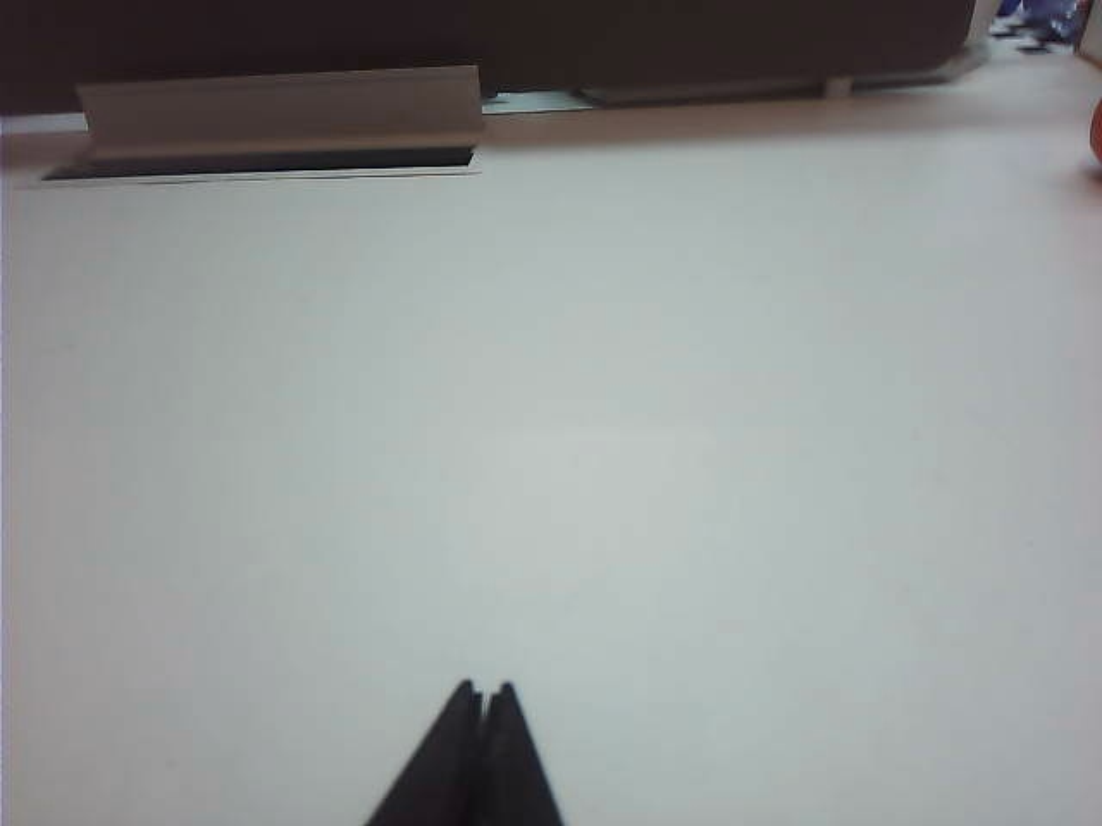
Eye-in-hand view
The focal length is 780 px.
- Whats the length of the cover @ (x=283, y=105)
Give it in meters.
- 0.374 meters.
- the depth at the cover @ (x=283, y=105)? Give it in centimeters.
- 70.6 centimeters.
